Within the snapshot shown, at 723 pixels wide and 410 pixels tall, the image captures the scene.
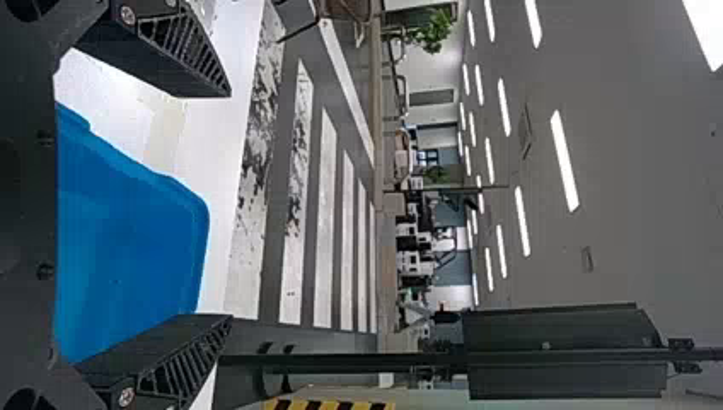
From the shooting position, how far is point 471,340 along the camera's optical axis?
4.797 ft

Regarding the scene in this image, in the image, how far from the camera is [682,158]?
7.860ft

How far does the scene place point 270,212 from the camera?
2.47m

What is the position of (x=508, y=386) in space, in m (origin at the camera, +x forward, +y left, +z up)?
(1.414, -0.547, -0.705)

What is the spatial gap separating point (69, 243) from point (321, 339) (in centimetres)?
321.8

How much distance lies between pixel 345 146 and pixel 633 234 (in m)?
3.18

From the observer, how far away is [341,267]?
420.7cm

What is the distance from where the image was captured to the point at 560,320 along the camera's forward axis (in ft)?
4.86

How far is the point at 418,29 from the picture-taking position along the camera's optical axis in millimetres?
7388

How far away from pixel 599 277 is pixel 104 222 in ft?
13.16

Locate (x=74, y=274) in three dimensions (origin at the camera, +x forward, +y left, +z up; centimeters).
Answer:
(33.1, 26.4, -6.4)

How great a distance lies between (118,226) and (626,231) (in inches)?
141.45

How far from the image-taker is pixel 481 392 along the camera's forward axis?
4.692 ft

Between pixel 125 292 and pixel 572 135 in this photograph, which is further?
pixel 572 135

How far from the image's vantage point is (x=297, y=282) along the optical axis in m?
2.86

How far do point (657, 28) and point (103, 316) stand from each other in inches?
137.74

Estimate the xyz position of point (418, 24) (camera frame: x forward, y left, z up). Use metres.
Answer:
(7.390, -1.041, 3.582)

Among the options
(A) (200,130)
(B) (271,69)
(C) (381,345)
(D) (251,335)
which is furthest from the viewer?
(C) (381,345)

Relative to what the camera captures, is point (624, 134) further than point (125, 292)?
Yes

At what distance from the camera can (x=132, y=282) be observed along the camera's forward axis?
37.0 cm

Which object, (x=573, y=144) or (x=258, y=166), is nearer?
(x=258, y=166)

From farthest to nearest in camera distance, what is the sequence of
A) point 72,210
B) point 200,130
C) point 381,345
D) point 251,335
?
point 381,345
point 251,335
point 200,130
point 72,210

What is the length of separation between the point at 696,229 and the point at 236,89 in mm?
2863
